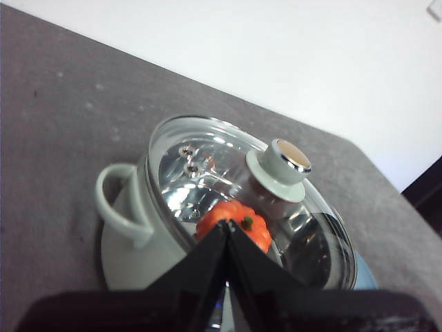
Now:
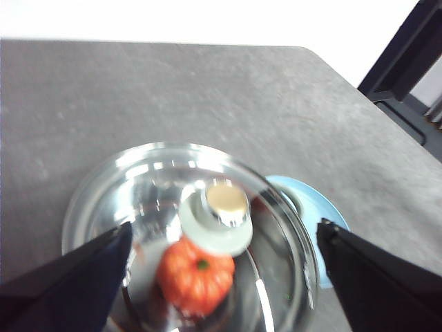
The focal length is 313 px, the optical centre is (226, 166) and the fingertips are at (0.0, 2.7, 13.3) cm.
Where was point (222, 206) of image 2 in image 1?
[289, 155]
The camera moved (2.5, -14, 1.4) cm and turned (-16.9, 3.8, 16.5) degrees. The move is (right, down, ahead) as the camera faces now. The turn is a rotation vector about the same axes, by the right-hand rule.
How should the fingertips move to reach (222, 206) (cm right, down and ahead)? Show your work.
Same point in image 1: (289, 155)
Lens distortion: small
Without the rotation = (289, 155) rotated by (16.9, -3.8, -16.5) degrees = (251, 45)
Parallax in y = 45 - 206 = -161 px
Pixels from centre = 45 - 166 = -121 px
Depth = (focal length · move down - pixels from centre · move ahead) / parallax = (313 · (-14) - (-121) · 1.4) / (-161) = (-4382 - (-169.4)) / (-161) = -4212.6 / (-161) = 26.2 cm
Right of the camera = (x - centre x) · depth / focal length = (222 - 226) · 26.2 / 313 = -0.3 cm
Down from the camera = (y - centre y) · depth / focal length = (206 - 166) · 26.2 / 313 = 3.3 cm
Offset = (right, down, depth) - fingertips = (-0.3, 3.3, 26.2) - (0.0, 2.7, 13.3) = (-0.3, 0.6, 12.9) cm
Between the fingers? no
